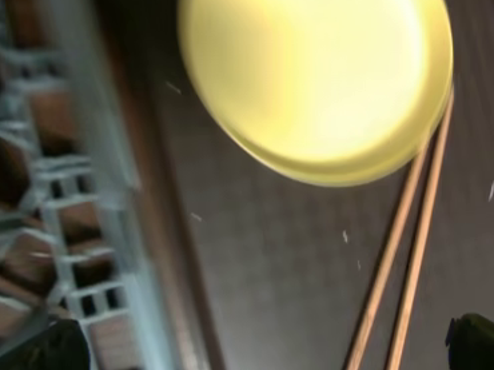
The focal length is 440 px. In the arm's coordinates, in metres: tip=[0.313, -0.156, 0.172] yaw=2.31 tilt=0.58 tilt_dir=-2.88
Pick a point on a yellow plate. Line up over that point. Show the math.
Yellow plate: at (317, 30)
Where the gripper would land: (178, 254)
Offset right in the picture ≈ 0.089 m
Offset up in the picture ≈ 0.149 m
Picture right, in the arm's axes = (cos(yaw), sin(yaw)) = (cos(2.31), sin(2.31)) = (-0.674, 0.739)
Picture up, in the arm's axes = (-sin(yaw), cos(yaw)) = (-0.739, -0.674)
Move = offset right · picture right + offset up · picture up = 0.089 · (-0.674, 0.739) + 0.149 · (-0.739, -0.674) = (-0.170, -0.035) m
Target = tip + move = (0.313, -0.156) + (-0.170, -0.035) = (0.143, -0.191) m
Length of the move = √((-0.170)² + (-0.035)²) = 0.174 m
Lined up to begin with (within 0.02 m)? 0.174 ≥ 0.02, so no
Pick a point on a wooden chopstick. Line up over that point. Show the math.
Wooden chopstick: at (426, 213)
Where the gripper would land: (178, 254)
Offset right in the picture ≈ 0.178 m
Offset up in the picture ≈ 0.026 m
Picture right, in the arm's axes = (cos(yaw), sin(yaw)) = (cos(2.31), sin(2.31)) = (-0.674, 0.739)
Picture up, in the arm's axes = (-sin(yaw), cos(yaw)) = (-0.739, -0.674)
Move = offset right · picture right + offset up · picture up = 0.178 · (-0.674, 0.739) + 0.026 · (-0.739, -0.674) = (-0.139, 0.114) m
Target = tip + move = (0.313, -0.156) + (-0.139, 0.114) = (0.174, -0.042) m
Length of the move = √((-0.139)² + 0.114²) = 0.180 m
Lined up to begin with (within 0.02 m)? 0.180 ≥ 0.02, so no
